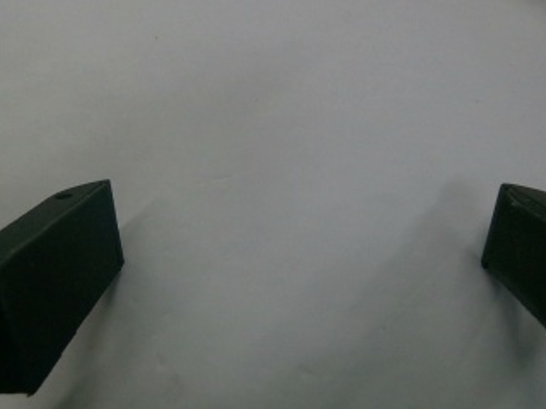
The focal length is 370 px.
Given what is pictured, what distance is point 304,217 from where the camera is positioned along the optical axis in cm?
10.2

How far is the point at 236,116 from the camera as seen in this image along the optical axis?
0.378 ft

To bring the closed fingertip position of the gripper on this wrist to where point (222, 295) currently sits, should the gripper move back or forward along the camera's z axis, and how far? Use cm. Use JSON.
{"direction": "back", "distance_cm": 1.8}

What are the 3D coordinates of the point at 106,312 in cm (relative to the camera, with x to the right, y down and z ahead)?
(-4.1, 2.7, 9.1)

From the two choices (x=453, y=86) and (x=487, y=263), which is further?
(x=453, y=86)

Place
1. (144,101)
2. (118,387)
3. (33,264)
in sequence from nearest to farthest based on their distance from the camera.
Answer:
(33,264) < (118,387) < (144,101)

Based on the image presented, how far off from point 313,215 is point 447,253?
1.47 inches

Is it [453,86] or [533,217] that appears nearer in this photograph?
[533,217]

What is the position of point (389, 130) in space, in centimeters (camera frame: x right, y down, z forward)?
(3.6, -2.3, 11.4)

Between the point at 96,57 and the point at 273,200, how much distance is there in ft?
0.259

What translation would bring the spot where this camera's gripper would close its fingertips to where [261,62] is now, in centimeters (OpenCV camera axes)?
(-1.5, -5.0, 1.3)

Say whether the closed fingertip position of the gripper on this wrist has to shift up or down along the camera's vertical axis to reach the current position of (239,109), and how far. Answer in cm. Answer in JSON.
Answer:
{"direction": "up", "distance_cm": 3.2}

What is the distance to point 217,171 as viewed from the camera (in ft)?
0.352

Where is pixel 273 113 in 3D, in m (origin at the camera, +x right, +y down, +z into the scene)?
(0.000, -0.029, 0.116)

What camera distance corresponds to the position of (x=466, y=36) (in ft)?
0.433

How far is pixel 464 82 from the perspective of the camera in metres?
0.123

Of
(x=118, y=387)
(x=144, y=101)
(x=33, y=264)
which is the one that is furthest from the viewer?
(x=144, y=101)

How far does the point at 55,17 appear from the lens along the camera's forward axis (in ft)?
0.430

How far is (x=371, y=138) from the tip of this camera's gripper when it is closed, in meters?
0.029

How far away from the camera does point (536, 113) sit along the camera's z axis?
0.118m

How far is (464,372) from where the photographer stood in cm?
8.6

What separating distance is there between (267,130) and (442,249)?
6.1cm

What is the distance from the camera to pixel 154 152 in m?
0.110

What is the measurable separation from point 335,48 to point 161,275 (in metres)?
0.094

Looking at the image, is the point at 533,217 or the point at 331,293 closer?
the point at 533,217

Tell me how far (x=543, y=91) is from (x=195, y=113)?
0.116 metres

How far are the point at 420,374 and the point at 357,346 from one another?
0.051 feet
